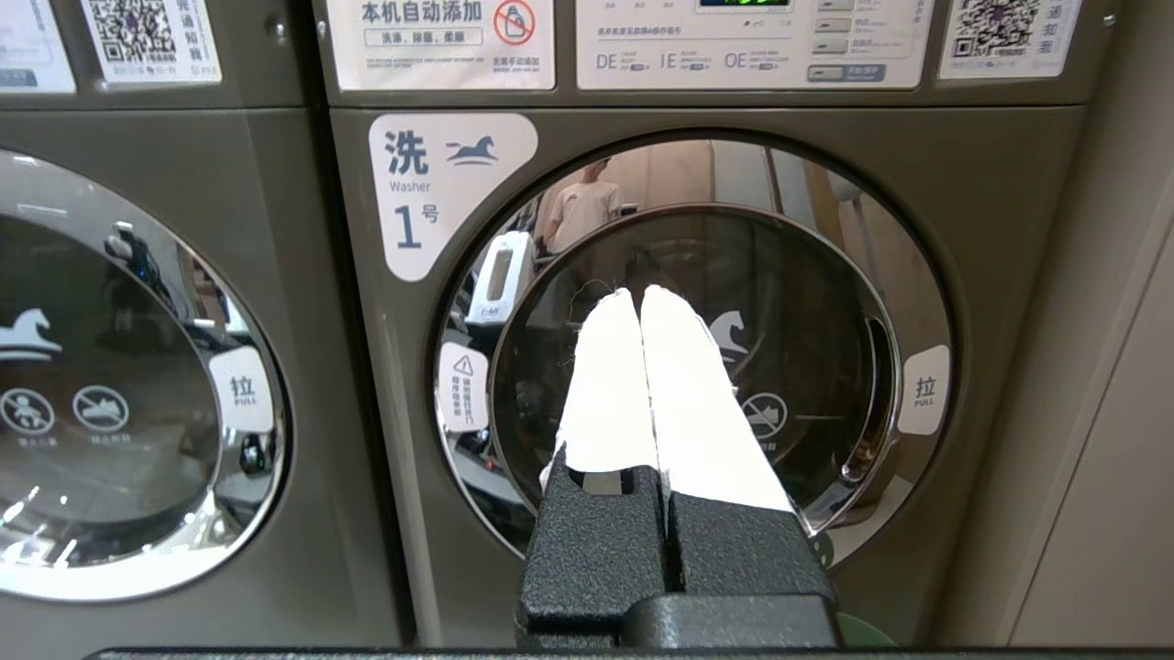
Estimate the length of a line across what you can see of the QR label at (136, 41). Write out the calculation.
Actual span ~ 9.7 cm
Endpoints: (94, 41), (214, 41)
Apparent span = 214 - 94 = 120 px
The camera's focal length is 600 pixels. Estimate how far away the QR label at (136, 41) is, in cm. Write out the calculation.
Distance = focal length * actual span / apparent span = 600 * 9.7 / 120 = 48.5 cm
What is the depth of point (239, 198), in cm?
55.8
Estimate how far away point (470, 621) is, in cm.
74.5
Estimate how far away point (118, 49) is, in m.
0.503
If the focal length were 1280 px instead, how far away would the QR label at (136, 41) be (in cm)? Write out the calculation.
Distance = focal length * actual span / apparent span = 1280 * 9.7 / 120 = 103.5 cm
